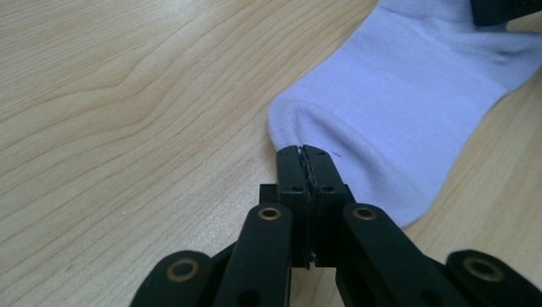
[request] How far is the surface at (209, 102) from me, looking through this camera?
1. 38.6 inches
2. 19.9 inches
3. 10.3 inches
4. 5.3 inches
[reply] 4
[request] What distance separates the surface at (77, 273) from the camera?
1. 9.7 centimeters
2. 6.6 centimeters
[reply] 1
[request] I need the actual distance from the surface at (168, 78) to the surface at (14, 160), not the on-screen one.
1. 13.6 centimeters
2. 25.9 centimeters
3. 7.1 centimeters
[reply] 3
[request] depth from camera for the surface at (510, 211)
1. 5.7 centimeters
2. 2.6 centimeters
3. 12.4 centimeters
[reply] 3
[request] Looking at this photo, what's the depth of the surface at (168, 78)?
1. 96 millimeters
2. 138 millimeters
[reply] 2
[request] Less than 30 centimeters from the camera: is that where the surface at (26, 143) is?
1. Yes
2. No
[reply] 1
